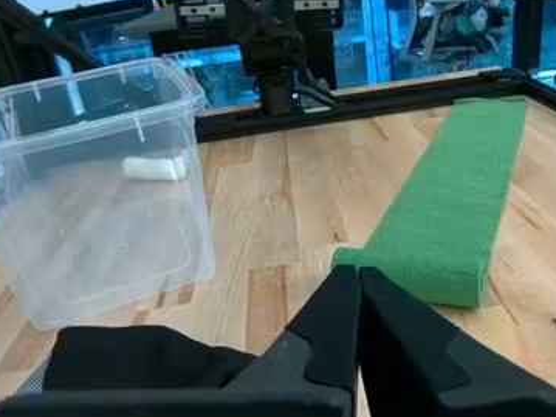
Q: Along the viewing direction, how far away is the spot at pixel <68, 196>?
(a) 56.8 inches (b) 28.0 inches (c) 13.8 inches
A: c
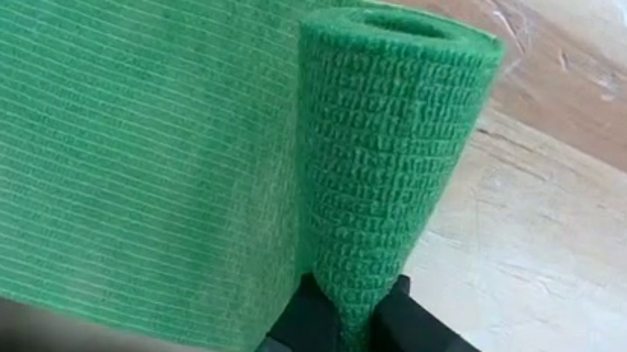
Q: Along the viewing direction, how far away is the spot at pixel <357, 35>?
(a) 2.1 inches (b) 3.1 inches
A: b
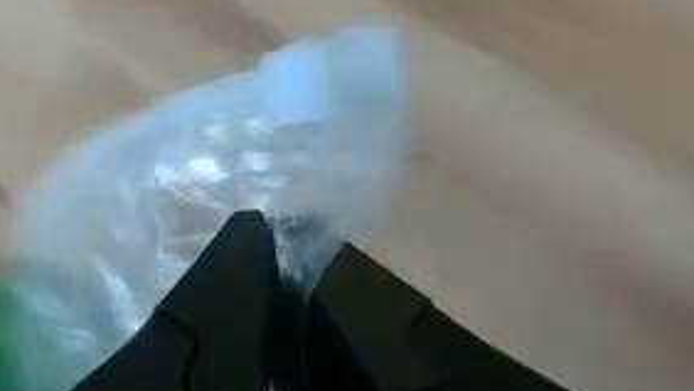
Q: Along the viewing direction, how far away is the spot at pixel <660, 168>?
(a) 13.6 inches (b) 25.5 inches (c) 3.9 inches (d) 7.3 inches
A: d
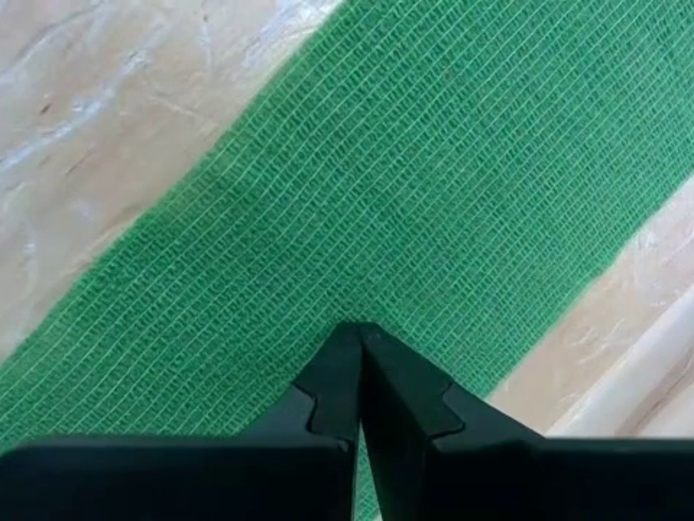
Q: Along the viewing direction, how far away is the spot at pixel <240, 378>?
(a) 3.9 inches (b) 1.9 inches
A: a
